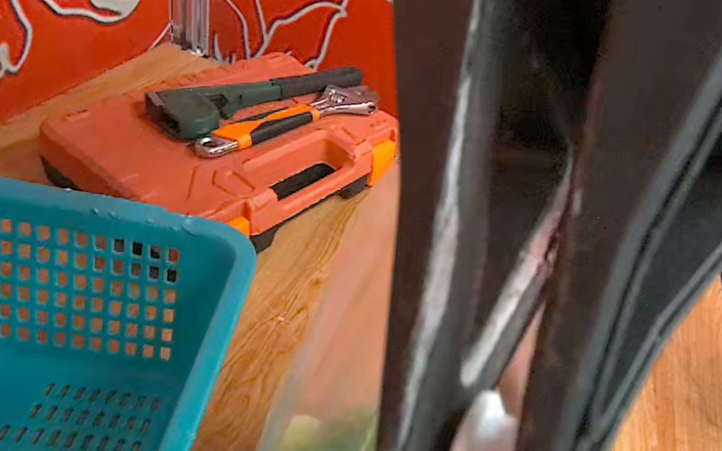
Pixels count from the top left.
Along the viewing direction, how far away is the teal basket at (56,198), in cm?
That's 41.2 cm.

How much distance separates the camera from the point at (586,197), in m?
Around 0.074 m.

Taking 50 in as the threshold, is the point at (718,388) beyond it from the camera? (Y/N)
N

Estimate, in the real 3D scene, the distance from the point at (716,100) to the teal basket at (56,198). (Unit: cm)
The distance is about 40.7 cm.

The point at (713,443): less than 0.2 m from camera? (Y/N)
N

